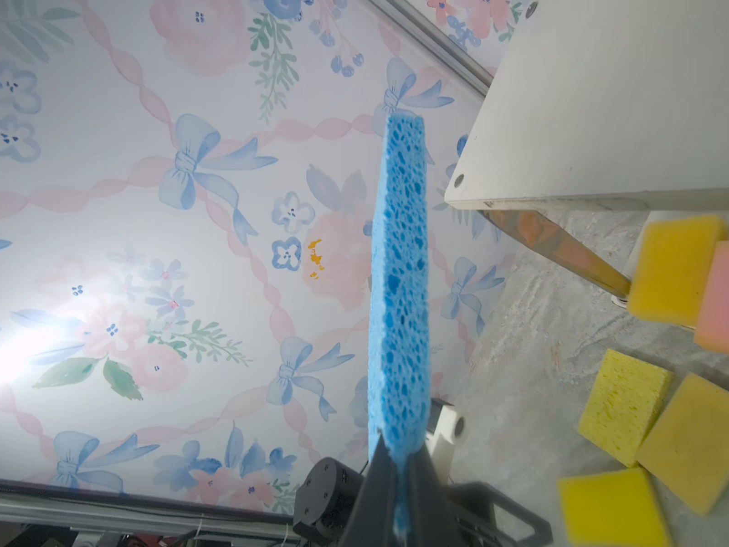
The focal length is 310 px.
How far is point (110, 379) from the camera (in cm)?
53.3
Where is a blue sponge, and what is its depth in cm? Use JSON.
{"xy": [398, 390], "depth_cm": 8.1}
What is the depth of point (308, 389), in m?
0.651
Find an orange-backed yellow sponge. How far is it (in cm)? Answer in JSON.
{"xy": [611, 509], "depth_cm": 36.3}
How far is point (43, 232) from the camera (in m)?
0.459
